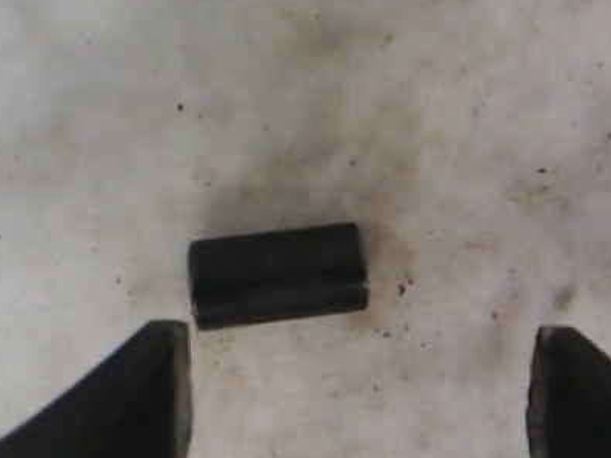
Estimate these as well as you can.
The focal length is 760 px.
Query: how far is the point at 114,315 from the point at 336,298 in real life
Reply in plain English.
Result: The distance of the point at 336,298 from the point at 114,315 is about 48 mm.
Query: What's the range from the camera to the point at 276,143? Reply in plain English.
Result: The point at 276,143 lies at roughly 155 mm from the camera.
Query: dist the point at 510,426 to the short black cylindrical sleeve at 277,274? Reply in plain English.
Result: The 3D distance between the point at 510,426 and the short black cylindrical sleeve at 277,274 comes to 67 mm.
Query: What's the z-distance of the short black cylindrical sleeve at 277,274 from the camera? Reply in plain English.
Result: Along the camera's viewing axis, the short black cylindrical sleeve at 277,274 is 146 mm out.
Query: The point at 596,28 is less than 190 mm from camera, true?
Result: yes
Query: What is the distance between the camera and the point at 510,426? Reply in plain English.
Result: Relative to the camera, the point at 510,426 sits at a depth of 172 mm.
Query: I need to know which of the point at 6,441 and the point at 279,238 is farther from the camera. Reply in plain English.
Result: Depth comparison of the point at 6,441 and the point at 279,238: the farther is the point at 279,238.
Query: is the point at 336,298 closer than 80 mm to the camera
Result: no
